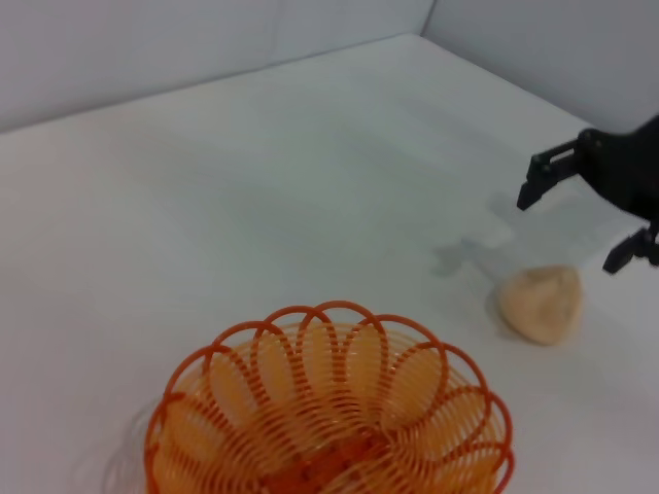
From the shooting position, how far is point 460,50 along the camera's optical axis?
0.941 metres

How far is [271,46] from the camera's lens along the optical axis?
0.659 meters

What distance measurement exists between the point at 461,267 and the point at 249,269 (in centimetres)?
18.2

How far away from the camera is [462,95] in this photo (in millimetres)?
812

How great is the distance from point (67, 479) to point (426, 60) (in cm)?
74.0

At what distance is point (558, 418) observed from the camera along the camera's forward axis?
0.416m

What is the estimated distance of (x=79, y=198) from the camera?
0.427 metres

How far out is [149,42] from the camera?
1.691 feet

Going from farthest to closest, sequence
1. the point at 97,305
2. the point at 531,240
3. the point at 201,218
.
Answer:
the point at 531,240, the point at 201,218, the point at 97,305

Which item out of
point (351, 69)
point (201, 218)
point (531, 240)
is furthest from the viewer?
point (351, 69)

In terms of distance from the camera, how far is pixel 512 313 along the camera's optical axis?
0.462 metres

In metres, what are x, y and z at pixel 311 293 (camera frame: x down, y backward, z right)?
(0.030, -0.426, -0.008)

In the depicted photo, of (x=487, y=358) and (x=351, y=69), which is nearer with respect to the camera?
(x=487, y=358)

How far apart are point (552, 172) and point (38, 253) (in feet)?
1.107

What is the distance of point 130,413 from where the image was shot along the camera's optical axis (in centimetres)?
32.2

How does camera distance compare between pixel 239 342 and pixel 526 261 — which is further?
pixel 526 261

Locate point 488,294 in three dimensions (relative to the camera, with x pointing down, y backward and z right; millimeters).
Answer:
(35, -492, 130)

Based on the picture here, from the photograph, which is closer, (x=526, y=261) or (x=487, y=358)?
(x=487, y=358)

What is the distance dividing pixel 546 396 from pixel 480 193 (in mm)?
243

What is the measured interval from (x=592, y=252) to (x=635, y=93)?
35.5cm

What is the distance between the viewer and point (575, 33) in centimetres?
85.0

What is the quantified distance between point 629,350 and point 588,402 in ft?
0.297

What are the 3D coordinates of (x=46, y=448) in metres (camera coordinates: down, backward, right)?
(0.093, -0.297, -0.129)
